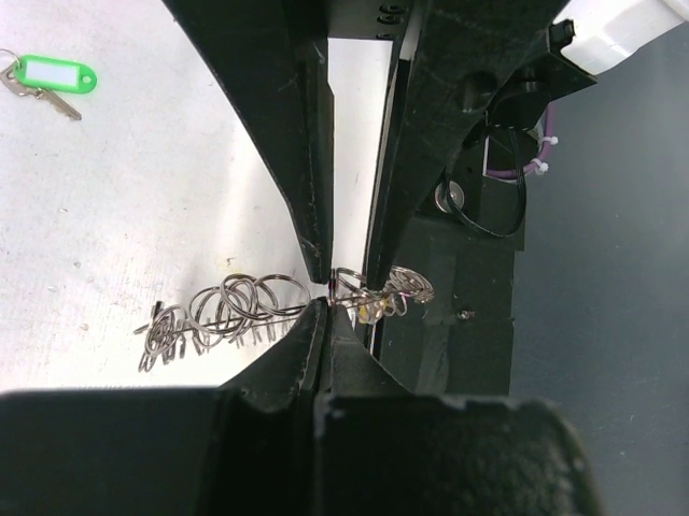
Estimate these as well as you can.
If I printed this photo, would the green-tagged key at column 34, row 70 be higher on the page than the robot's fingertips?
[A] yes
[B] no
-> [A] yes
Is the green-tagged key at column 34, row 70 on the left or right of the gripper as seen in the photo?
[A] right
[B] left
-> [B] left
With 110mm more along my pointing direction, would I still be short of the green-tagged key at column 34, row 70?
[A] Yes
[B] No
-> [A] Yes
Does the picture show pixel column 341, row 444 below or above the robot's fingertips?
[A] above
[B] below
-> [B] below
